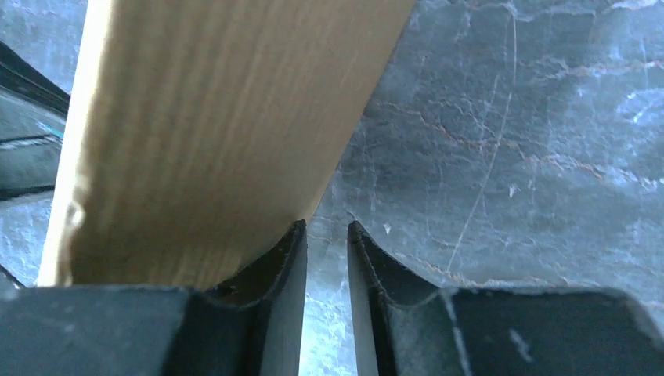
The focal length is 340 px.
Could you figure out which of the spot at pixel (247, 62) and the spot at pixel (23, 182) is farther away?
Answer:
the spot at pixel (23, 182)
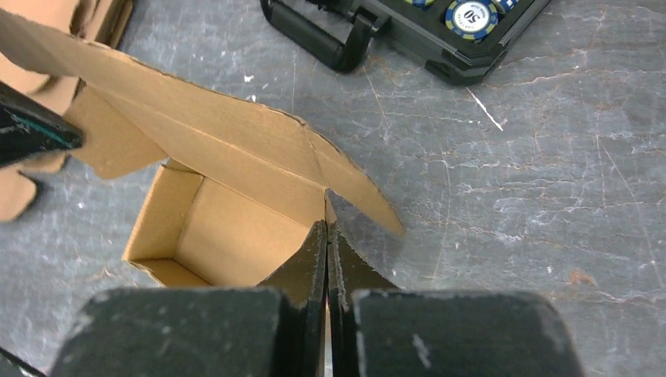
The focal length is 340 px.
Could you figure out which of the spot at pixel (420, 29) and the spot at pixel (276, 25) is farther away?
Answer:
the spot at pixel (276, 25)
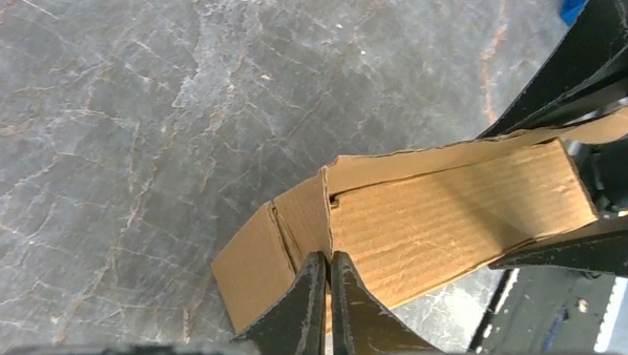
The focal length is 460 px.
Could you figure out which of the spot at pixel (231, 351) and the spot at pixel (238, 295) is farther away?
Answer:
the spot at pixel (238, 295)
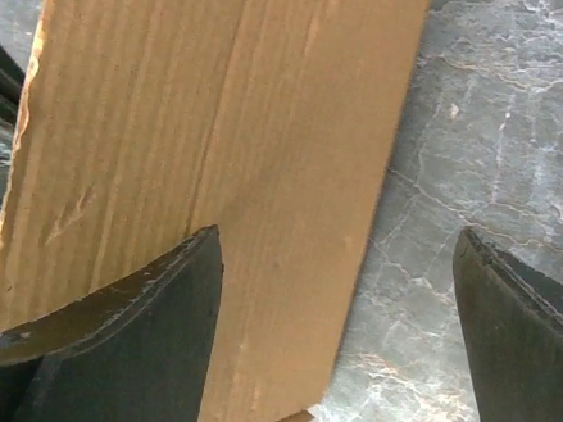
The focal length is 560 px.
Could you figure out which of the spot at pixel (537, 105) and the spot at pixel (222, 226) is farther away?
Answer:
the spot at pixel (537, 105)
